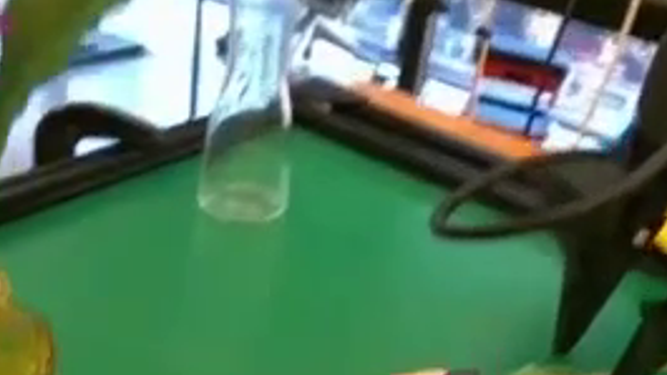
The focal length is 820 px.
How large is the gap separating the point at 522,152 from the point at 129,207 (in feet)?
1.156

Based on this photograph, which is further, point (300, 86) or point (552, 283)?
point (300, 86)

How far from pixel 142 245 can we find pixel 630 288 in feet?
1.072

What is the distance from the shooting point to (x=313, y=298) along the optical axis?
48.9 cm

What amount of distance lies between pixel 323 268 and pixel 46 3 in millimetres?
356

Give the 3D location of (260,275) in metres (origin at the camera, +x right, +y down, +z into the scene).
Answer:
(-0.041, 0.054, 0.501)

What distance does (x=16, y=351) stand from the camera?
29.3 centimetres

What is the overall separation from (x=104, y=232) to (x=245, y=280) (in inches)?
3.61

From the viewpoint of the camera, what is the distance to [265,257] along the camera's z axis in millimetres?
521

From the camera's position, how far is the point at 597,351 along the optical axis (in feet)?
1.567

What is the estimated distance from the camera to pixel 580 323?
1.463 feet

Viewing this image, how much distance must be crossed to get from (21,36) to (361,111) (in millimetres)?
568

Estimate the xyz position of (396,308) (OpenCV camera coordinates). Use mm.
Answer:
(39, 73, 490)

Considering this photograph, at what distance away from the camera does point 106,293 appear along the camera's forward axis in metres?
0.464

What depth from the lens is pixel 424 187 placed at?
2.143ft

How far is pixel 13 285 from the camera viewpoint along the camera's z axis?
0.460 meters

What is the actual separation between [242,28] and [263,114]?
0.054 metres

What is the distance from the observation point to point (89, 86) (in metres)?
3.056

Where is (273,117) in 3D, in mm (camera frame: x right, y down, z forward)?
(-36, -44, 552)
